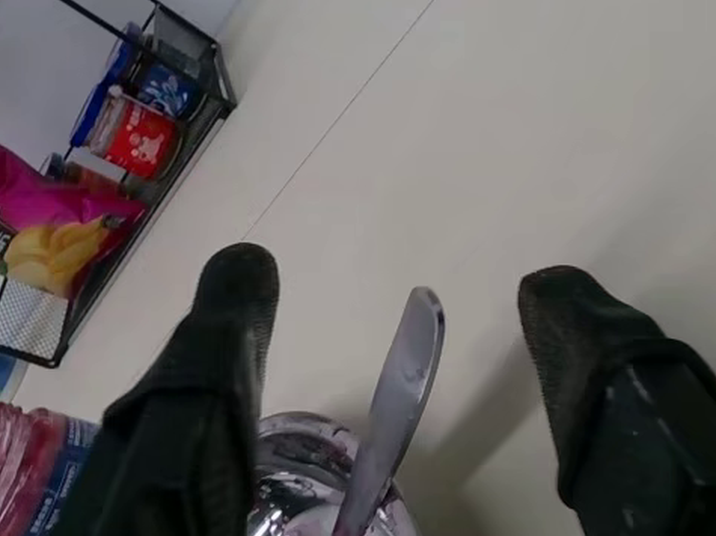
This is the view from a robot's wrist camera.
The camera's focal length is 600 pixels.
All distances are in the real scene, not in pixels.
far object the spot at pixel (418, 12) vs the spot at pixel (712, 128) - The spot at pixel (418, 12).
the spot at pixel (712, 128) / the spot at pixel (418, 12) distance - 0.171 m.
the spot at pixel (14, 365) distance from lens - 0.626 m.
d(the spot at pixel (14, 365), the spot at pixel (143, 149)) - 0.312 m.
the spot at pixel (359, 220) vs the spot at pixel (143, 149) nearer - The spot at pixel (359, 220).
